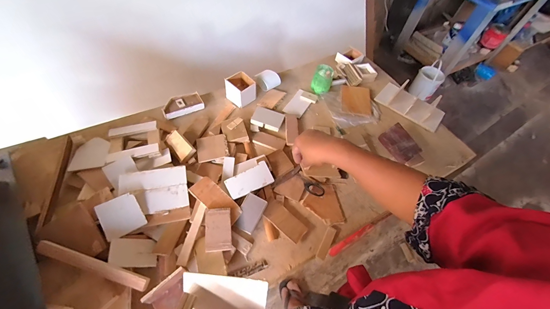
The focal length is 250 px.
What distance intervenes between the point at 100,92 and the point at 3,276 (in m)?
0.736

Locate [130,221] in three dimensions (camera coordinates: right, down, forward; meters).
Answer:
(-0.274, 0.126, 0.466)

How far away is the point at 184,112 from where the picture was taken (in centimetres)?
68.2

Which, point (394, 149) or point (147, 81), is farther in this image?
point (147, 81)

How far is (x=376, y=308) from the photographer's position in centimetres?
25.4

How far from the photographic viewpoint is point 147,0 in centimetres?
102.1

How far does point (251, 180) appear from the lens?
547mm

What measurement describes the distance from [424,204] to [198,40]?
112.0 cm

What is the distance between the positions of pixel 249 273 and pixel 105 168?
1.232 ft

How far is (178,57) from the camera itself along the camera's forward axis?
1123mm

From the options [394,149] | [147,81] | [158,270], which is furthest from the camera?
[147,81]

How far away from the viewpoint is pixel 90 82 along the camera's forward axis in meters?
0.931

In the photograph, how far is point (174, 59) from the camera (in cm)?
111.7

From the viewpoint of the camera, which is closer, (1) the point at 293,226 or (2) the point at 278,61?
(1) the point at 293,226

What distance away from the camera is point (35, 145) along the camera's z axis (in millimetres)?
595

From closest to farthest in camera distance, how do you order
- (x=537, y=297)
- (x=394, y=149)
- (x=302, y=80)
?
1. (x=537, y=297)
2. (x=394, y=149)
3. (x=302, y=80)

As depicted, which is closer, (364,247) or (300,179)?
(300,179)

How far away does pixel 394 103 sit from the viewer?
0.822m

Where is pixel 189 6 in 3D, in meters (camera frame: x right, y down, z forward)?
(-0.365, -0.634, 1.052)

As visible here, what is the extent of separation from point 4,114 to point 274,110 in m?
0.789

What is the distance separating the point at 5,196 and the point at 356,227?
0.731m

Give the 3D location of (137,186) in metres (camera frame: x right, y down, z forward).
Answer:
(-0.285, 0.065, 0.510)

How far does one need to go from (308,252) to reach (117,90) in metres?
0.967
